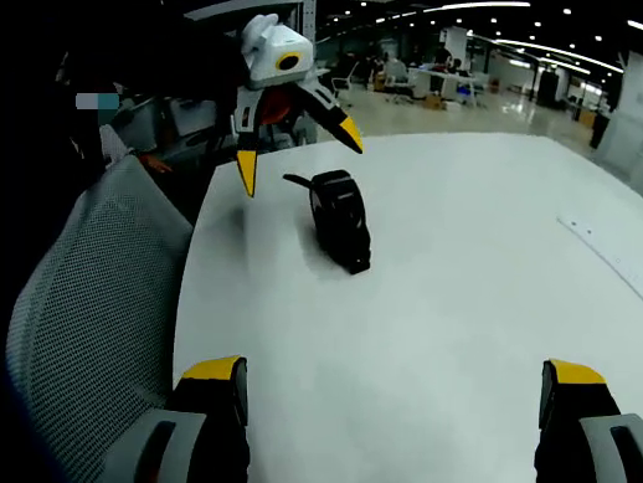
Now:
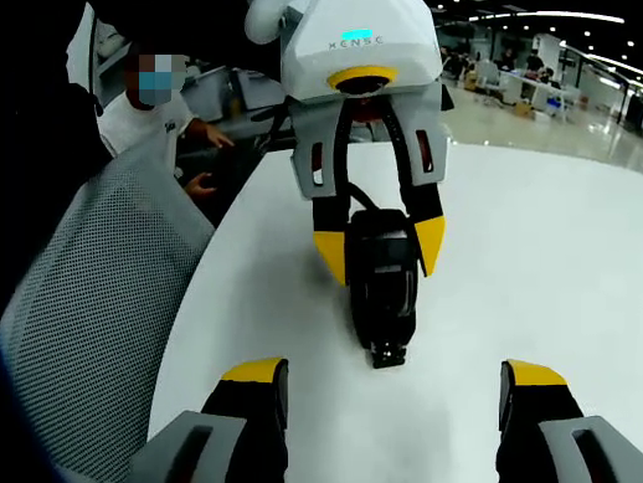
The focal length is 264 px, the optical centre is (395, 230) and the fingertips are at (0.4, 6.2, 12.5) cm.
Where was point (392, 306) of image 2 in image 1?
[354, 214]
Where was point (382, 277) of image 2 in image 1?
[343, 200]
